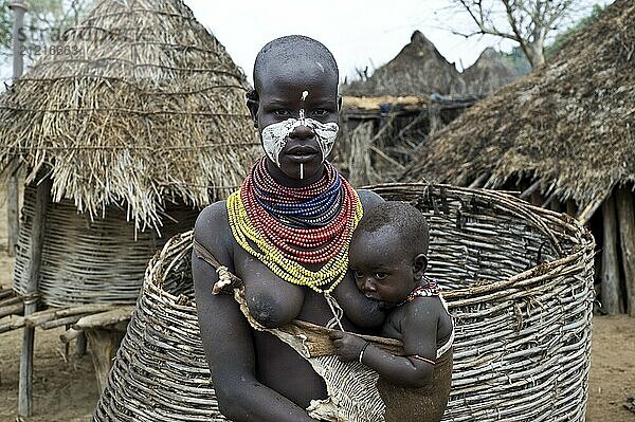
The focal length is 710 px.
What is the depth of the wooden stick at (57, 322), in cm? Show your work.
Endpoints: (39, 327), (81, 317)
True span ≈ 27.9 cm
Span in the image = √((81 − 39)² + (327 − 317)²) = 43 px
Depth = focal length × true span / span in the image = 710 × 27.9 / 43 = 460.7 cm
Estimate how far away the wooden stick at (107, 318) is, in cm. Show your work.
Endpoints: (73, 328), (135, 309)
True span ≈ 40.5 cm
Span in the image = √((135 − 73)² + (328 − 309)²) = 65 px
Depth = focal length × true span / span in the image = 710 × 40.5 / 65 = 442.4 cm
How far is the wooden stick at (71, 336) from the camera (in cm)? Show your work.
Endpoints: (61, 342), (80, 329)
True span ≈ 14.0 cm
Span in the image = √((80 − 61)² + (342 − 329)²) = 23 px
Depth = focal length × true span / span in the image = 710 × 14.0 / 23 = 432.2 cm
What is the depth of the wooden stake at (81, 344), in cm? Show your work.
Endpoints: (81, 333), (81, 356)
True span ≈ 21.3 cm
Span in the image = 356 − 333 = 23 px
Depth = focal length × true span / span in the image = 710 × 21.3 / 23 = 657.5 cm
